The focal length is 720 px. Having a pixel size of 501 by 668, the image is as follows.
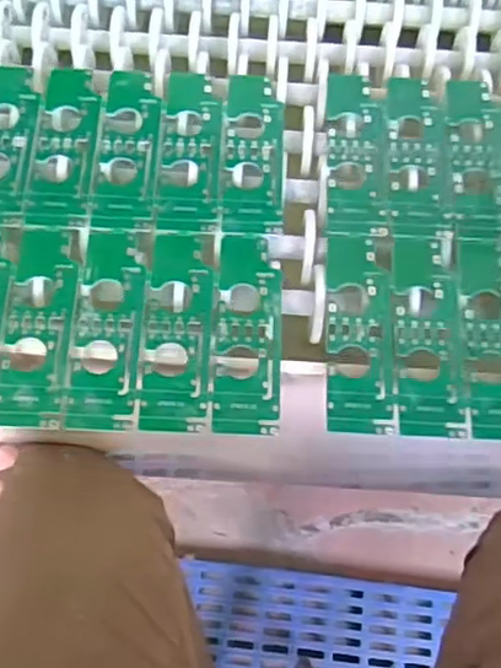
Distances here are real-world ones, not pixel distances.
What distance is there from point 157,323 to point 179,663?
0.27 metres

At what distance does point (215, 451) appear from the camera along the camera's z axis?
0.64 m

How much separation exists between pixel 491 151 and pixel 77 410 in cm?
26.1

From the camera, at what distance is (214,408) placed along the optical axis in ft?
1.11

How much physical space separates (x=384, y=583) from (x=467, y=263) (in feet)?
3.09

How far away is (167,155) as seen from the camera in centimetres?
39.1

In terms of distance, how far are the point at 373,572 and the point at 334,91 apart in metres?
0.97

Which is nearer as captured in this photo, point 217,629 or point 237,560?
point 217,629

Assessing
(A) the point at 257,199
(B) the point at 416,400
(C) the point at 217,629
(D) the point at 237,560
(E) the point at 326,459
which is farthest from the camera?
(D) the point at 237,560

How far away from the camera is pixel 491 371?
0.35 m

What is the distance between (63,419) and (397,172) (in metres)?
0.22

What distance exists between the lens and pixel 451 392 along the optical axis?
343mm

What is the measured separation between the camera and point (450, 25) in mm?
462

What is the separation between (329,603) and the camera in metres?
1.19

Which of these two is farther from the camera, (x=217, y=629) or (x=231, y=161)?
(x=217, y=629)

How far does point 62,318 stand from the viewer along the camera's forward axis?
0.35 meters

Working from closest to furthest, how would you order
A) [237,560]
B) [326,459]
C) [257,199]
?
[257,199]
[326,459]
[237,560]

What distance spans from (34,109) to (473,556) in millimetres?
426

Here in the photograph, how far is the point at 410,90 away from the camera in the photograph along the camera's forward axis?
0.41m

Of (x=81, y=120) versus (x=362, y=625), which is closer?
(x=81, y=120)

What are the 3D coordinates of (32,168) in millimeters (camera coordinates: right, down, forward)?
(-118, -89, 386)

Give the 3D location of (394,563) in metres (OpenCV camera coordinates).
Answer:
(0.239, 0.379, 1.193)

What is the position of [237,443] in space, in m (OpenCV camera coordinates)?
(-0.011, 0.097, 0.636)
